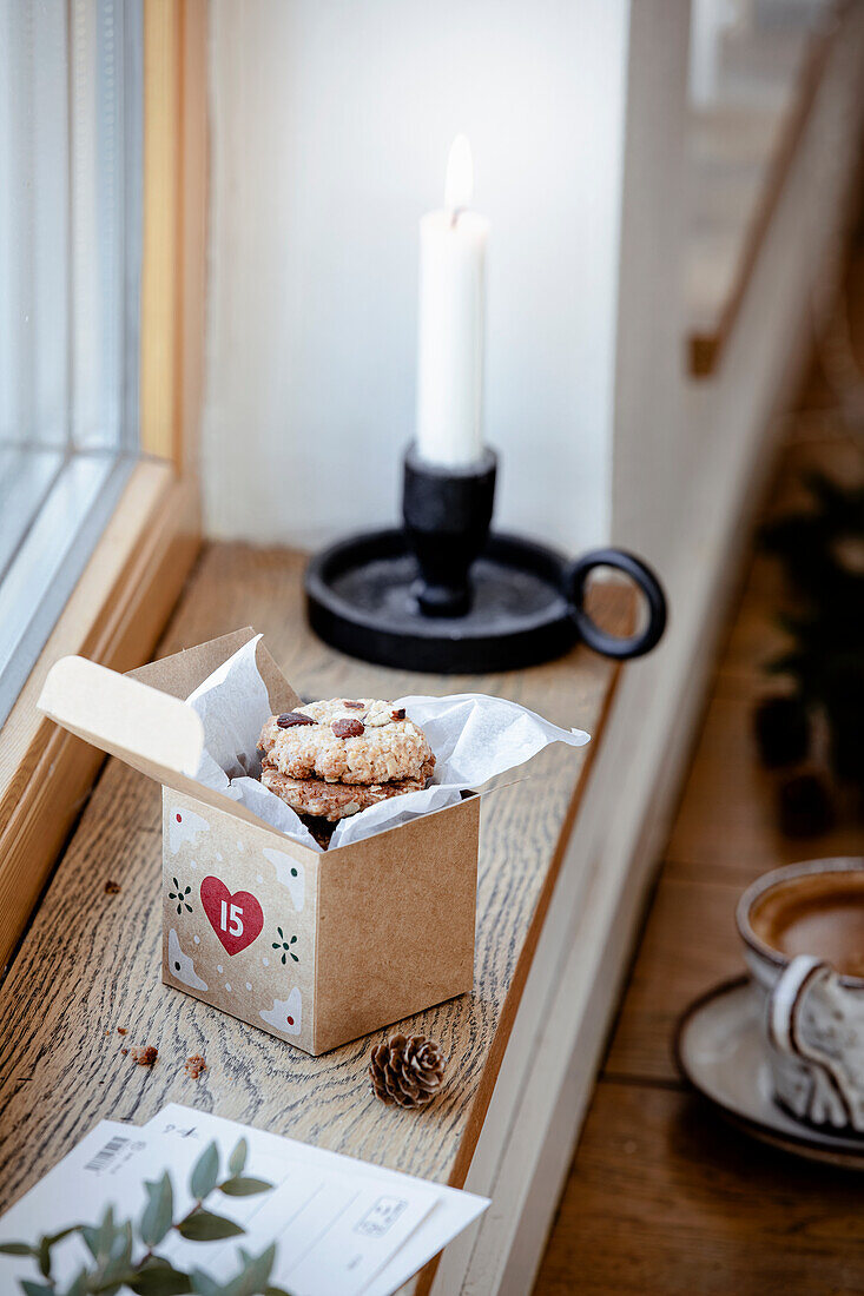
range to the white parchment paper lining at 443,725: 673 mm.
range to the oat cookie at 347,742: 637 mm.
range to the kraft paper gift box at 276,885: 621 mm.
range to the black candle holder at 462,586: 880 mm.
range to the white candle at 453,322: 810 mm.
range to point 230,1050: 649 mm.
